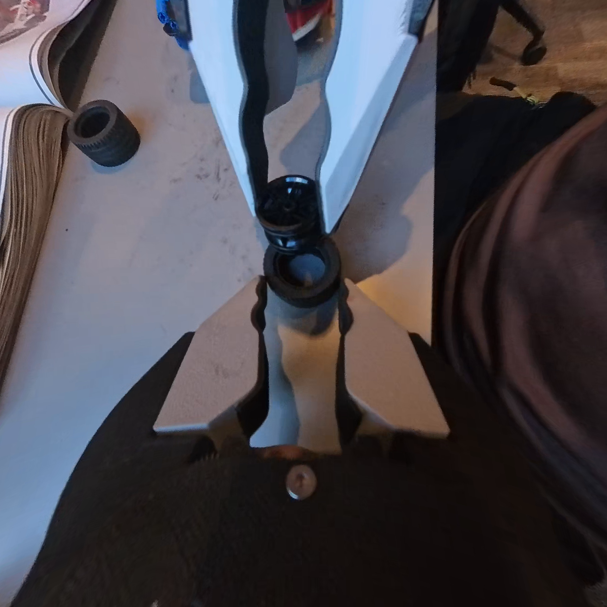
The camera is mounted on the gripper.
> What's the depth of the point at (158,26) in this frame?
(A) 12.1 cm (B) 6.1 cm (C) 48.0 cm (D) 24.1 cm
(D)
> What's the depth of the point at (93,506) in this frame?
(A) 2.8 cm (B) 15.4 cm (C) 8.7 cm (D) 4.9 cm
(D)
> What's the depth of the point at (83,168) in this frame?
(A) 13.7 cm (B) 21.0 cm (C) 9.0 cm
(B)
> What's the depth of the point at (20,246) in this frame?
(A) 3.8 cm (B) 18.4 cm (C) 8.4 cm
(B)
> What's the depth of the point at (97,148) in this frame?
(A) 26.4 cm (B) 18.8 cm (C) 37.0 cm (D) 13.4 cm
(B)
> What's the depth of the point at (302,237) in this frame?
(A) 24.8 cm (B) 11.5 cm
(B)
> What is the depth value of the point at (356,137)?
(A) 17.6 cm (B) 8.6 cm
(B)
